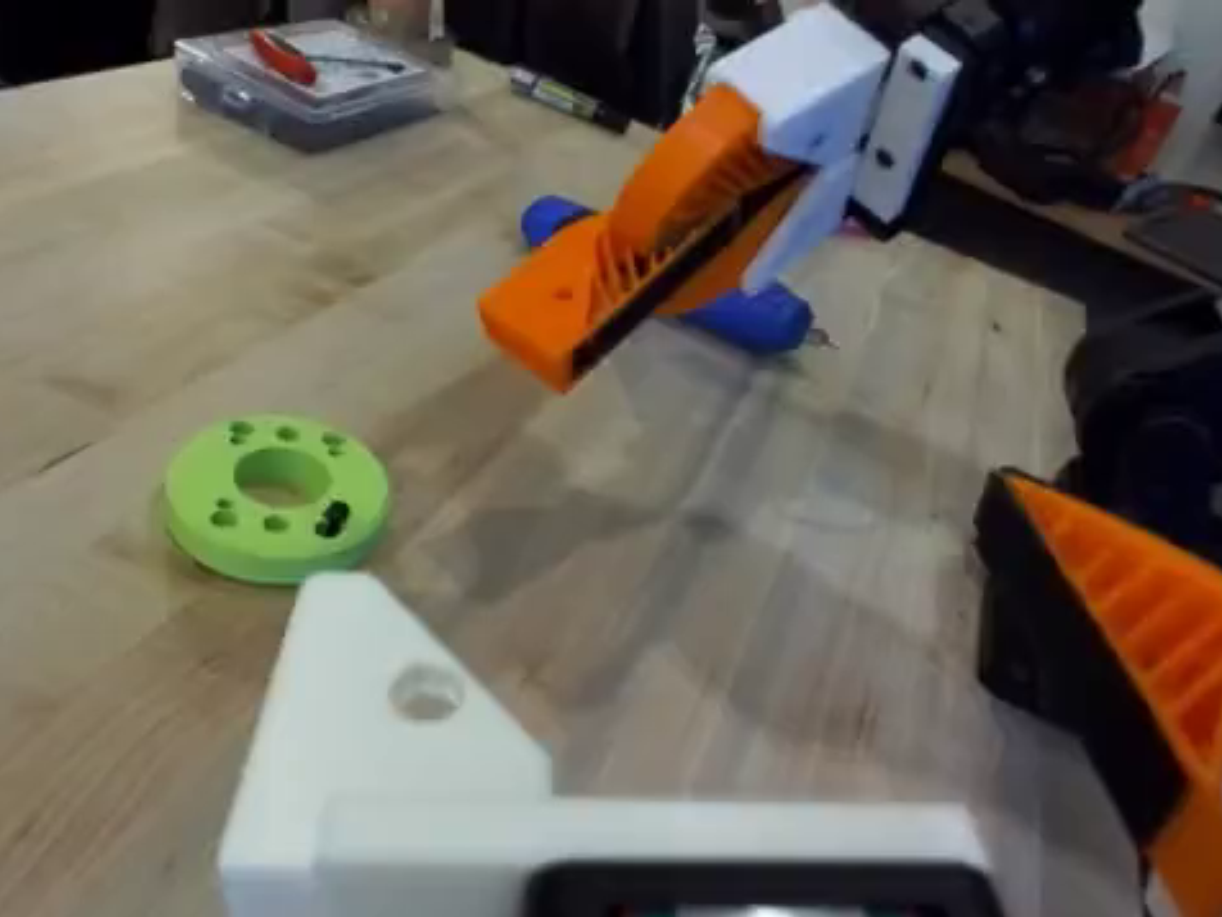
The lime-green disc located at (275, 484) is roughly 8.4 cm across.
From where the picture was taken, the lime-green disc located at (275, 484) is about 40.1 cm away.
